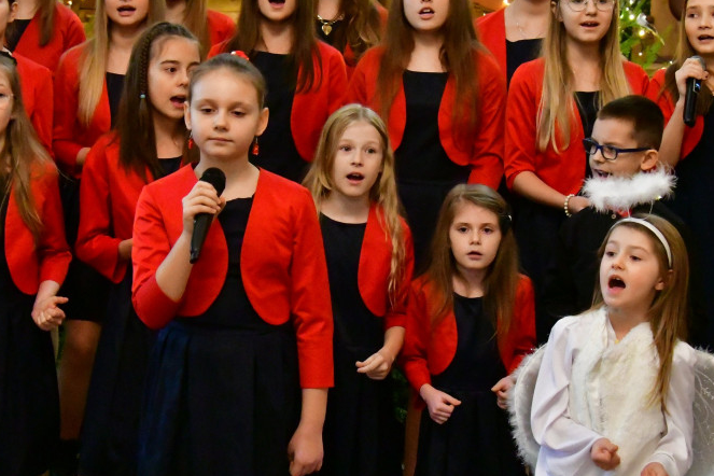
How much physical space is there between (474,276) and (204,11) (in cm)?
148

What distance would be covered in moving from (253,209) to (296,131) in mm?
1078

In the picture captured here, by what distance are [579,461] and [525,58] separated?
170cm

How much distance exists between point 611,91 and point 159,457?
1.75 metres

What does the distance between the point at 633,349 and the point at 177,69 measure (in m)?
1.39

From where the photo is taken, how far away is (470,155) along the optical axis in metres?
3.88

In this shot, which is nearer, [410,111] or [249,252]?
[249,252]

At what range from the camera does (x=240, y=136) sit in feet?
9.10

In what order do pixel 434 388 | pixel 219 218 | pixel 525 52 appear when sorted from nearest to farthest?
pixel 219 218 → pixel 434 388 → pixel 525 52

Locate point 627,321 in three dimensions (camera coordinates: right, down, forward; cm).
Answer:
(62, 19, 298)

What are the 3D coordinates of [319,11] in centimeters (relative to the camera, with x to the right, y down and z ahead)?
(-13, -75, 432)

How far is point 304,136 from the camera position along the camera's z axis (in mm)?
3881

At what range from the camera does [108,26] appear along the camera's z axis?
158 inches

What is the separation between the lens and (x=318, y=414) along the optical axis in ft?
9.36

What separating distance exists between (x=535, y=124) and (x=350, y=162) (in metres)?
0.67

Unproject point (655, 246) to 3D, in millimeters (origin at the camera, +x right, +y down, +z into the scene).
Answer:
(675, 18, 2946)

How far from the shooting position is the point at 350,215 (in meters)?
3.48

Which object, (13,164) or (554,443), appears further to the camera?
(13,164)

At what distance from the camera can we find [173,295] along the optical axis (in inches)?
106

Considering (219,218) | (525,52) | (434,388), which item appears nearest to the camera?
(219,218)

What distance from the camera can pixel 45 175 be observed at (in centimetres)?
347

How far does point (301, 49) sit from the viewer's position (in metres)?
3.88

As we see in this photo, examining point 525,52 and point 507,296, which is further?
point 525,52
